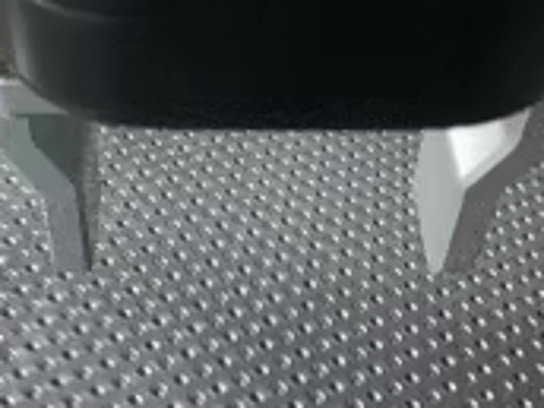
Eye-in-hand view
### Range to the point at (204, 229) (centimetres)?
60.4 centimetres

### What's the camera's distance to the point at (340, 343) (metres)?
0.540 metres

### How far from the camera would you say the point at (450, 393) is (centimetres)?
52.3 centimetres

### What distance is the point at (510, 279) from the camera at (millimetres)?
617 millimetres

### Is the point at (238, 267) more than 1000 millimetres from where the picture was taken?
no

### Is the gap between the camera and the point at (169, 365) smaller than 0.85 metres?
yes

